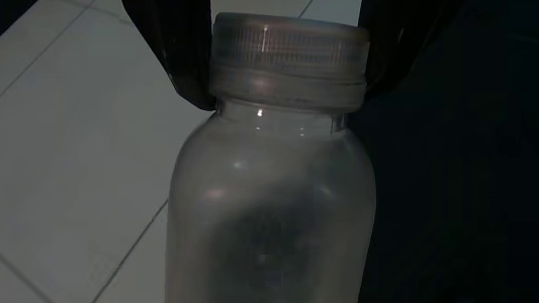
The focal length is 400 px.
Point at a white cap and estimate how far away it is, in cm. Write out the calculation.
Pixel: (279, 61)
Edges: (212, 55), (364, 69)
Span in pixels = sqrt((364 - 212)^2 + (69 - 55)^2) = 153 px
Actual span ≈ 3.2 cm
Depth = focal length * actual span / span in pixels = 400 * 3.2 / 153 = 8.4 cm
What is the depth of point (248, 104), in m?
0.085
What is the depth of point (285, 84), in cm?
8.0
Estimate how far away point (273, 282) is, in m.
0.102
